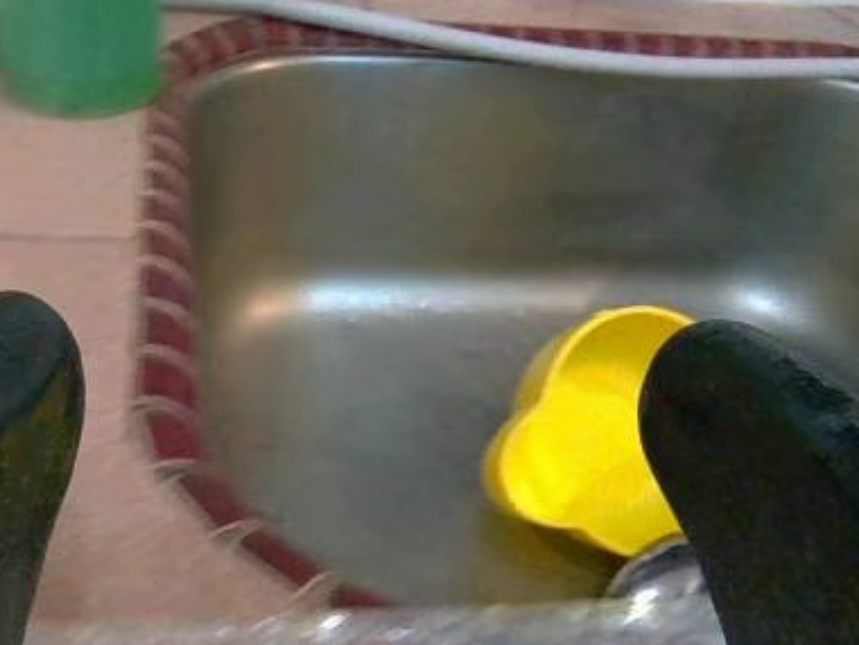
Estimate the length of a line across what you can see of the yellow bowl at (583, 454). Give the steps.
Physical size ≈ 9.2 cm
Opposite edges: (579, 541), (591, 320)
Size in pixels = √((591 - 579)² + (541 - 320)²) = 221 px
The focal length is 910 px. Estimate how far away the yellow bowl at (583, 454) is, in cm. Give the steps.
Depth = focal length × physical size / size in pixels = 910 × 9.2 / 221 = 37.9 cm
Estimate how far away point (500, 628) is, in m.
0.144
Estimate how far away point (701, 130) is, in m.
0.462
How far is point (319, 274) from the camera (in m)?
0.474
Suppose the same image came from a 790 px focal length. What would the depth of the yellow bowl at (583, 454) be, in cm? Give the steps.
Depth = focal length × physical size / size in pixels = 790 × 9.2 / 221 = 32.9 cm
